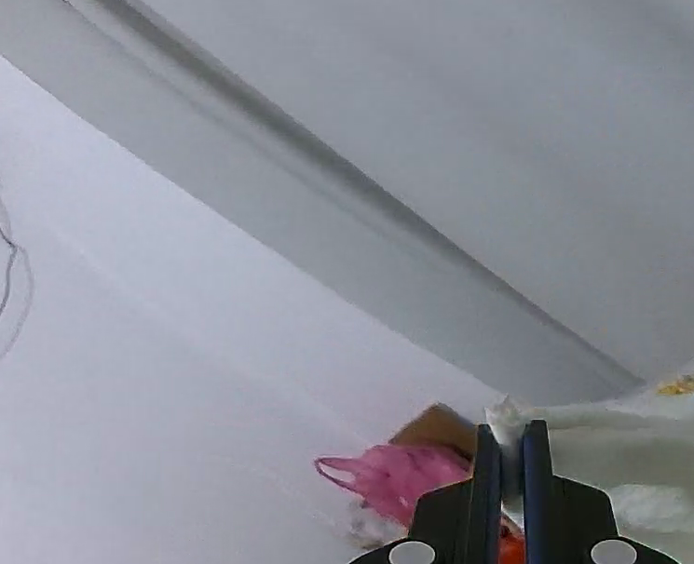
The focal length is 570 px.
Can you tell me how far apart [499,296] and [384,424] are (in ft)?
1.467

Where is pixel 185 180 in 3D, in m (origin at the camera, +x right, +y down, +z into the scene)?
(-0.371, -0.224, 1.245)

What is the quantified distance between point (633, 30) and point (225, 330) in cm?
115.9

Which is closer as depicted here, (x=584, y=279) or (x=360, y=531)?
(x=584, y=279)

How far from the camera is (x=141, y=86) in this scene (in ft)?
4.190

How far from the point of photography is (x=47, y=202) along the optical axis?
1472 millimetres

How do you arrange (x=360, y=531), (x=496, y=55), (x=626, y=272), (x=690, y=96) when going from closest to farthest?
1. (x=690, y=96)
2. (x=496, y=55)
3. (x=626, y=272)
4. (x=360, y=531)

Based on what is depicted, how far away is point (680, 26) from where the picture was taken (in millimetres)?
675

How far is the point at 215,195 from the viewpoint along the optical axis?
1.251m

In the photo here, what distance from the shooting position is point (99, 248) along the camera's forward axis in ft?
4.909

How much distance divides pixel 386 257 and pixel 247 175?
36.9 centimetres

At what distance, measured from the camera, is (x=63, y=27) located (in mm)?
1261

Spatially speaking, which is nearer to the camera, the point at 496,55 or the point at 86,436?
the point at 496,55

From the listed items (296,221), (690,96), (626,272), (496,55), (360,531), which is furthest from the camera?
(360,531)

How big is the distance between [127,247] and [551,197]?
3.469 ft

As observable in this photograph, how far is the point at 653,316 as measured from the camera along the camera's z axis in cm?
102.0

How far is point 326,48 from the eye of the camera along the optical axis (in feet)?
3.250

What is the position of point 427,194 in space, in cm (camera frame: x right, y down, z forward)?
(15.2, -17.1, 109.9)

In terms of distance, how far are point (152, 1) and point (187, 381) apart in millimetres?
959

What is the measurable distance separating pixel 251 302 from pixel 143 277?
0.355 meters

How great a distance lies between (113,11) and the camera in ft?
3.892

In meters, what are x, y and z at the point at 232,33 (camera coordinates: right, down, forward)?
(-0.253, -0.481, 1.055)

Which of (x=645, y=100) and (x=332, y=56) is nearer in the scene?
(x=645, y=100)
